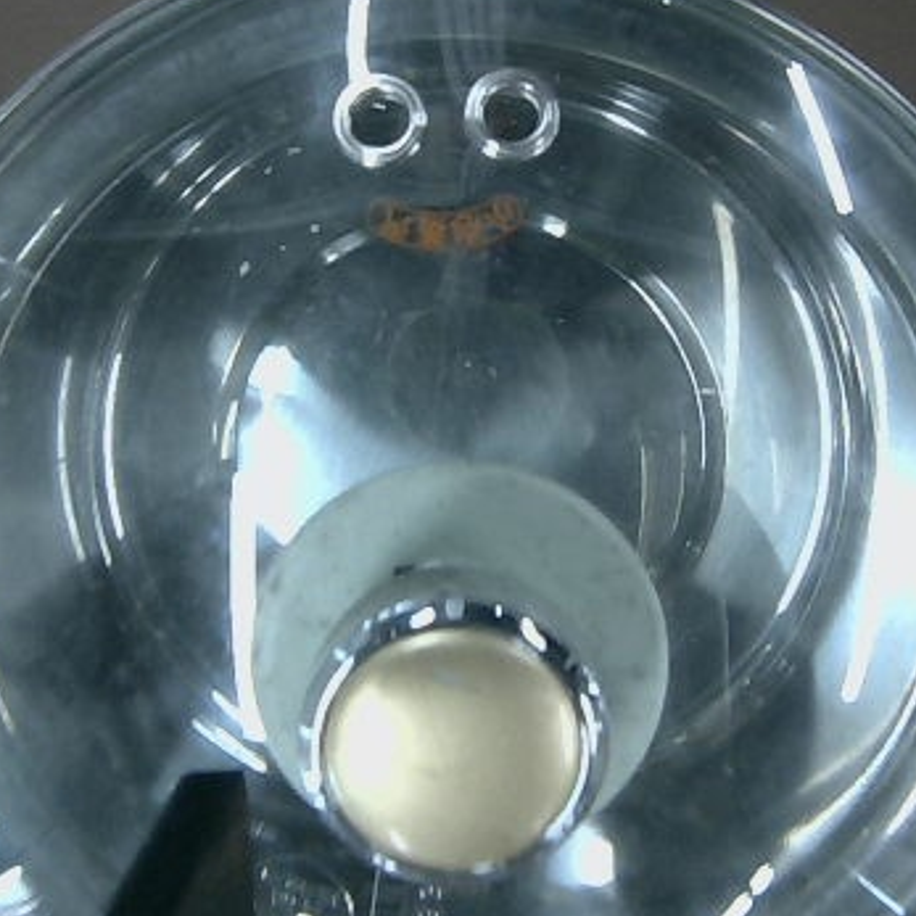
[request] tcp to the lid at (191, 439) along the approach axis, how far
Give it in inches. Digits only.
[reply] 4.6
[request] Compute the lateral displacement of the lid from the center of the fingertips. Give it in inches.
[reply] left 3.4
